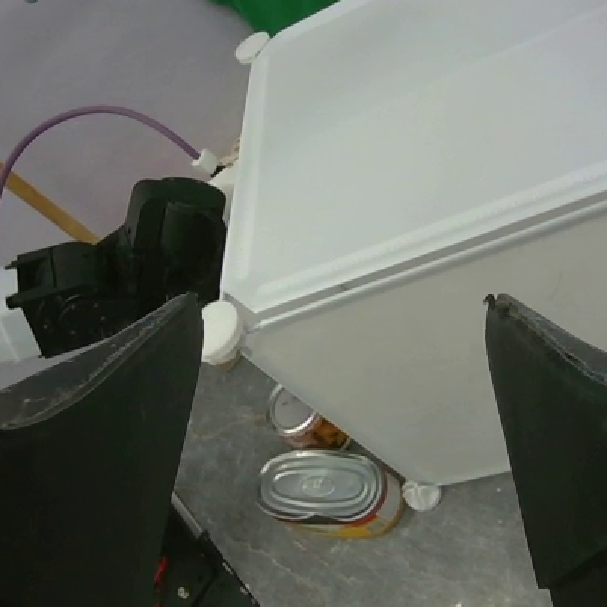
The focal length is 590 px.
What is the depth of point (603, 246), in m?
0.285
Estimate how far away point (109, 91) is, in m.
0.779
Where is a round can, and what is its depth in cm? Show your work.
Position in the image: (304, 429)
Edges: (269, 403), (330, 449)
Span in pixels = √((330 - 269)² + (449 - 403)²) = 76 px
Real span ≈ 7.7 cm
Depth = focal length · real span / span in pixels = 590 · 7.7 / 76 = 59.8 cm
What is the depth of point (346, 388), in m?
0.380
